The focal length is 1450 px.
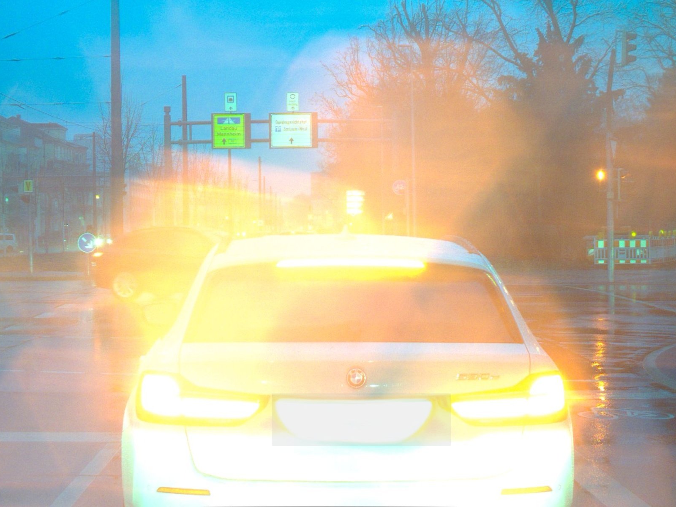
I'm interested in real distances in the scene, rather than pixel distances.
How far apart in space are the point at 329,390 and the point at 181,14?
65297 mm

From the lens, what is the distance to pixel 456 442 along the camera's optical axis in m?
5.21

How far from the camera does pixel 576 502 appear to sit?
5.24 metres

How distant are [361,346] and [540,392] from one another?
0.67 m

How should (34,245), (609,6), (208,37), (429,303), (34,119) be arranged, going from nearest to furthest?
(429,303)
(609,6)
(34,119)
(34,245)
(208,37)

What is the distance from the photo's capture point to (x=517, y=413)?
17.0 feet

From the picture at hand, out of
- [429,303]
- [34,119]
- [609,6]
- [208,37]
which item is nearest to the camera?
[429,303]

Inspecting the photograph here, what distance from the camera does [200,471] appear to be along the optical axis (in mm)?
5164

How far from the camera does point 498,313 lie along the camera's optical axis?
206 inches

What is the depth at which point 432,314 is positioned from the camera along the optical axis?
525 centimetres

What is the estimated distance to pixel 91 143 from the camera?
45.3m

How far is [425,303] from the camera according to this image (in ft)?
17.0

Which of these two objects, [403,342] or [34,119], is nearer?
[403,342]

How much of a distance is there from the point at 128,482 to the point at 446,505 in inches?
45.1

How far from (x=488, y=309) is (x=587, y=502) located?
77 cm

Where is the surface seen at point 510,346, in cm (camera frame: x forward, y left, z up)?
(525, -62, -34)

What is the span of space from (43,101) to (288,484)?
134ft

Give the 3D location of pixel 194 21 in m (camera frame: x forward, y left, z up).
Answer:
(69.06, 6.84, 11.03)

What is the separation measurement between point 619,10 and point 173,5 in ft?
176

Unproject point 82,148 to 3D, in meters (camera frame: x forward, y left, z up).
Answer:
(45.11, 7.99, 3.27)

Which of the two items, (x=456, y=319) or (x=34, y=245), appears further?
(x=34, y=245)

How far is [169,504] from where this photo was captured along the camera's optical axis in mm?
5125
